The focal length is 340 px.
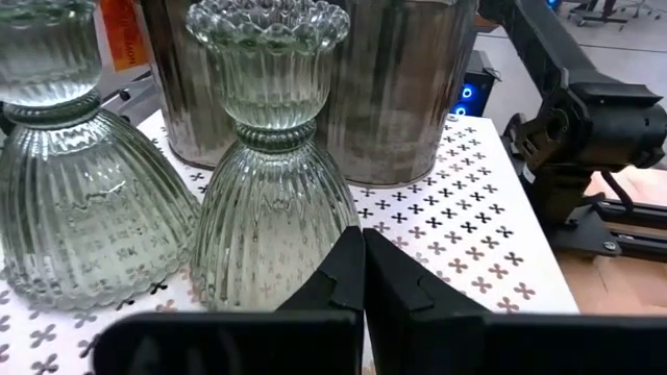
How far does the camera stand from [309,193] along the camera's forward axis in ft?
0.38

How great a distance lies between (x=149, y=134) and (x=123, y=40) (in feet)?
0.20

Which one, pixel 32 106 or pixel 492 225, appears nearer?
pixel 32 106

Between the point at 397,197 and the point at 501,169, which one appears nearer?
the point at 397,197

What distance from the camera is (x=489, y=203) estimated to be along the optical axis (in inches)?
6.62

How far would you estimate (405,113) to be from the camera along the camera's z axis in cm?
15.7

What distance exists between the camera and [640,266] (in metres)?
0.34

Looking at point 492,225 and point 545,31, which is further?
point 545,31

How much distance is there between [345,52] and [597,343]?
13.3 centimetres

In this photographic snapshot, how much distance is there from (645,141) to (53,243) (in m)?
0.39

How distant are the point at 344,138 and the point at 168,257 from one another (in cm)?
9.4

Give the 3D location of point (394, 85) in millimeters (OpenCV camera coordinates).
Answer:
(27, -44, 148)

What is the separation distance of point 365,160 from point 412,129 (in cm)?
2.8

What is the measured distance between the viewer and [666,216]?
37.6 centimetres

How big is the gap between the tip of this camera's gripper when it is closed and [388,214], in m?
0.06

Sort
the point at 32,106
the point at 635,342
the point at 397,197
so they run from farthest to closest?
the point at 397,197 > the point at 32,106 > the point at 635,342

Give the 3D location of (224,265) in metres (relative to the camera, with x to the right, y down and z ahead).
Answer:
(-0.036, 0.027, 0.114)

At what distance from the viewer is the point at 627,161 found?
11.41 inches

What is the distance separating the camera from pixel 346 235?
0.10 metres

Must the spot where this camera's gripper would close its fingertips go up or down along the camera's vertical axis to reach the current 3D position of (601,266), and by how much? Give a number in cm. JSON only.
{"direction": "down", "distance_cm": 6.2}

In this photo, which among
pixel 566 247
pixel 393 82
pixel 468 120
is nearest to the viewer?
pixel 393 82

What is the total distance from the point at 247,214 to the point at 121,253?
4.9cm

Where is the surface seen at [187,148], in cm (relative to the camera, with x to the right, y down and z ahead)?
(-7.6, -2.0, 17.7)

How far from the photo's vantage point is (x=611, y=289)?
0.32 m

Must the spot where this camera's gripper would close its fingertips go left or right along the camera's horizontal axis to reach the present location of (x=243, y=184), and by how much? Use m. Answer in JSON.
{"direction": "left", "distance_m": 0.040}

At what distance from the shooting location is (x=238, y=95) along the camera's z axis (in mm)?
99

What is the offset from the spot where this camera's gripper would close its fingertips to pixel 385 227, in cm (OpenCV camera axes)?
(1.3, 0.0, 4.4)
